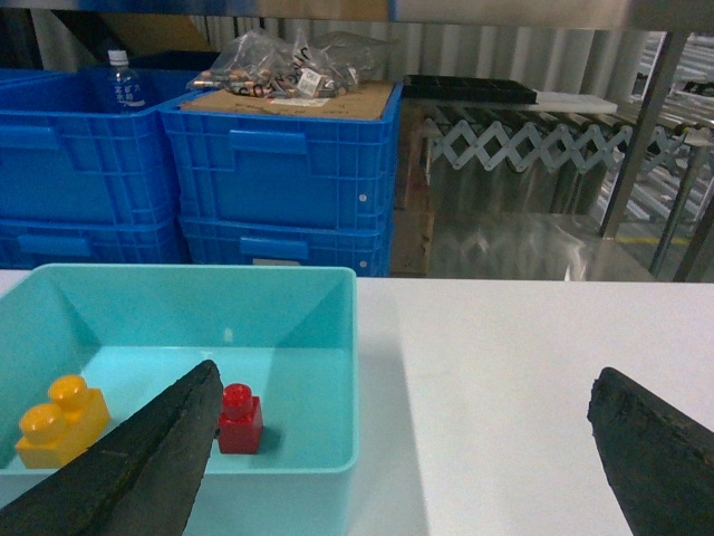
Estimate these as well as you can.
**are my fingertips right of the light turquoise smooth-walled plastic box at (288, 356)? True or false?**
True.

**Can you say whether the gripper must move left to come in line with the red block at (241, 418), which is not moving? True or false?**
True.

